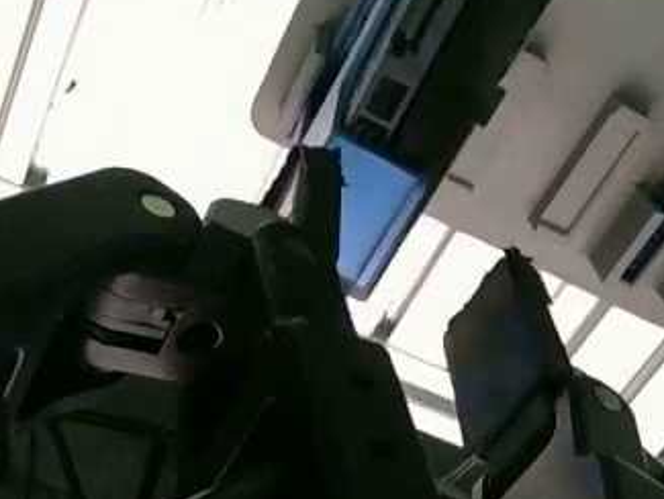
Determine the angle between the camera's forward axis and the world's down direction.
around 26°
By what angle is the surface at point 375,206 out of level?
around 0°
